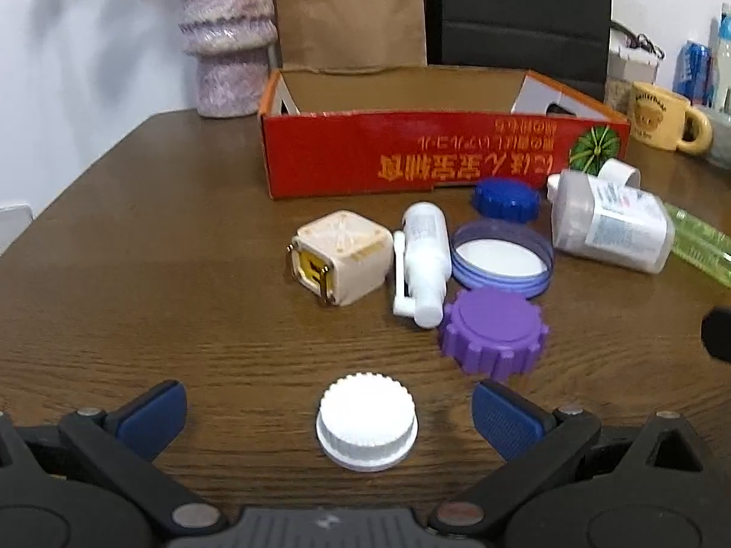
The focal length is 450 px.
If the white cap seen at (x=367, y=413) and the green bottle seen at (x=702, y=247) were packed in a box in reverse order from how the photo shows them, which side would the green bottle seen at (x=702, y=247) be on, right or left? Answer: left
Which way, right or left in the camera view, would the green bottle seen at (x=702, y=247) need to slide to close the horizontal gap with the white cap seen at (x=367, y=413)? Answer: left
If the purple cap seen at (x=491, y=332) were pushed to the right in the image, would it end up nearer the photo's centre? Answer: no
